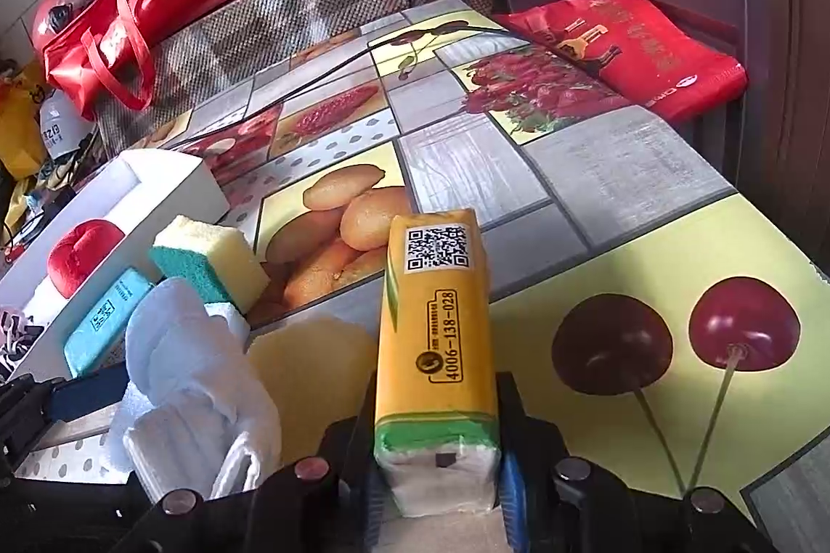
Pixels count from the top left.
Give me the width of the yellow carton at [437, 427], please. 25mm
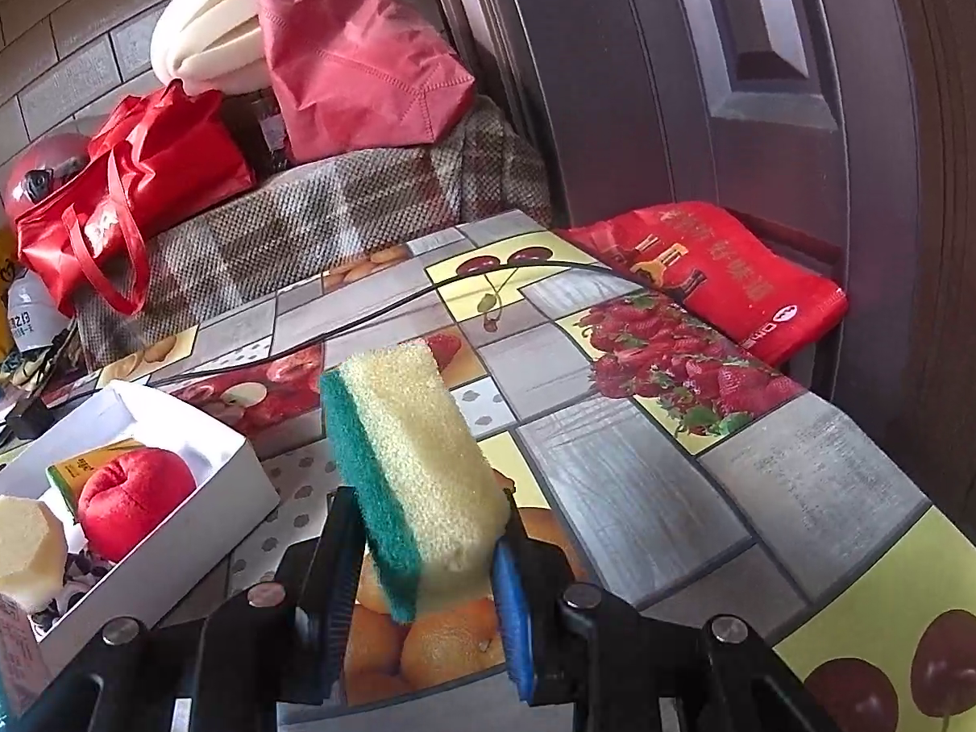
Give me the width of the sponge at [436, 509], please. 29mm
